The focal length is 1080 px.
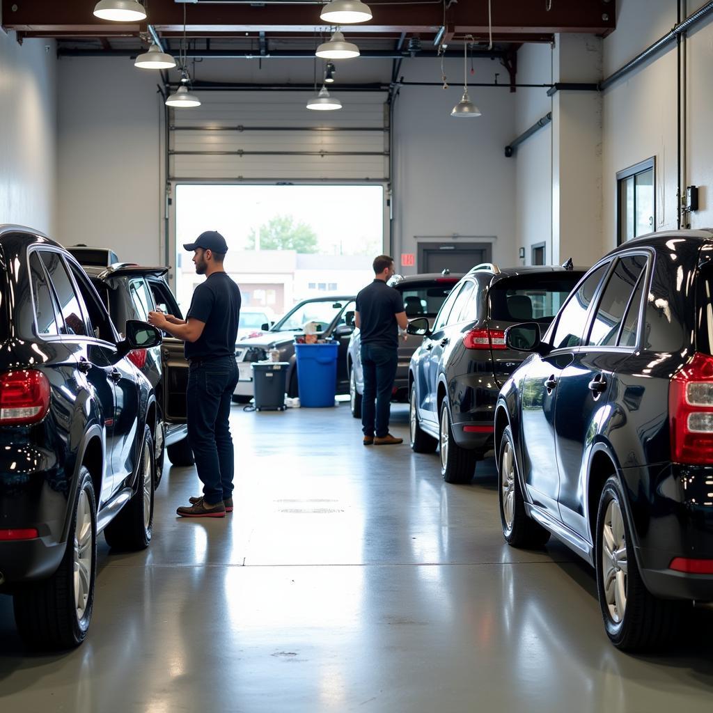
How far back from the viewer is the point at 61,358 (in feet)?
13.2

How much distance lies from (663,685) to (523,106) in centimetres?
1827

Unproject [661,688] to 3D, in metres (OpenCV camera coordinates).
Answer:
(1.06, 1.16, 3.75)

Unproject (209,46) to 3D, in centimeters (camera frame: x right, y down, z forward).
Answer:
(-288, -609, 2112)

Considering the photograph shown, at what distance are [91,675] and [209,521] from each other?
314cm

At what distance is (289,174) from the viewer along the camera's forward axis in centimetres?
2177

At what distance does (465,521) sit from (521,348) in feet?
5.38

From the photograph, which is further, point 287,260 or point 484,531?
point 287,260

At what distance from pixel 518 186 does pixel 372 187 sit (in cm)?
298

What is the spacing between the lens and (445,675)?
3918 millimetres

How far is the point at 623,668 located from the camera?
3.98 meters

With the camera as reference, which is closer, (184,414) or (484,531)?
(484,531)

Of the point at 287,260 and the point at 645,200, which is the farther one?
the point at 287,260

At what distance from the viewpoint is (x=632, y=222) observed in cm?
1589

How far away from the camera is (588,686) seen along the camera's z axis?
3.79 m

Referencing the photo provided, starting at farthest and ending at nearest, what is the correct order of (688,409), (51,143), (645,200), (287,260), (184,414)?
1. (287,260)
2. (51,143)
3. (645,200)
4. (184,414)
5. (688,409)

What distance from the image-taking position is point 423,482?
8742mm

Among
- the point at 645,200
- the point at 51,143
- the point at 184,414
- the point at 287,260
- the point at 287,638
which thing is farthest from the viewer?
the point at 287,260

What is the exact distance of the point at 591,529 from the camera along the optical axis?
4406 mm

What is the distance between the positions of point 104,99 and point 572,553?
17.8 meters

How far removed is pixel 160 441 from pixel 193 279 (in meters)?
17.2

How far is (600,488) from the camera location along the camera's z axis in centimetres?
436

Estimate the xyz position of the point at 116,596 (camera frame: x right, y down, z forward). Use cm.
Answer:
(-114, 114, 511)
